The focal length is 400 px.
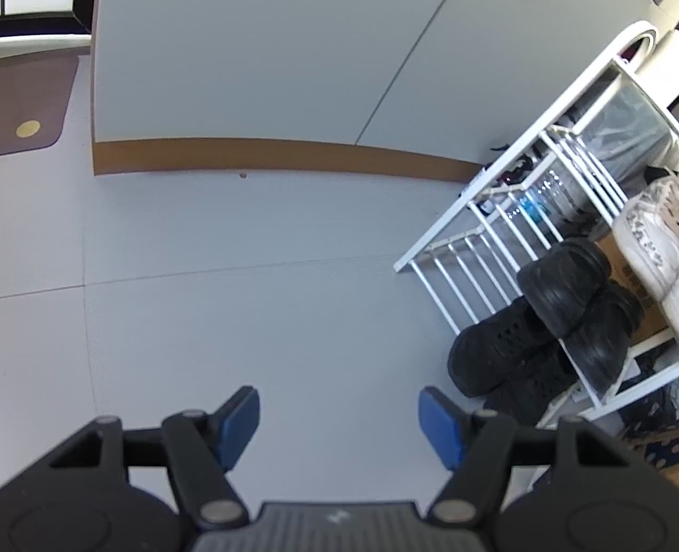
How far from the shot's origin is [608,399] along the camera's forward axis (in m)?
0.494

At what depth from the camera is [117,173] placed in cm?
61.5

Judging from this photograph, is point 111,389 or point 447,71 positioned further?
point 447,71

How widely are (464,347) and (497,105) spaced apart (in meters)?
0.529

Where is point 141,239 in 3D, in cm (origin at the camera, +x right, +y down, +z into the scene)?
(-31.4, -6.2, 57.3)

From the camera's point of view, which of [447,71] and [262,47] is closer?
[262,47]

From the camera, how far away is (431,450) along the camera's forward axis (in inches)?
22.60

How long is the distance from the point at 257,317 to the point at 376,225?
332 mm

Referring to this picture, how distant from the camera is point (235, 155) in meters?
0.689

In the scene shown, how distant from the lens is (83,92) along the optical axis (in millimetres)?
689

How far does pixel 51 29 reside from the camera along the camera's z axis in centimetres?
68.2

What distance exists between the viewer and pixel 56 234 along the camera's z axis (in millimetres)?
512

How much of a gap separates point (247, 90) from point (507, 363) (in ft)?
1.969

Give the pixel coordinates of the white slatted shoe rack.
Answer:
[528, 222]

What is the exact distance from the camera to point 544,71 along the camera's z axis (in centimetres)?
68.2

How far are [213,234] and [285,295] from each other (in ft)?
0.520

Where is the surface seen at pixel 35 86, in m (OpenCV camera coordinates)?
(-0.703, -0.456, 0.639)
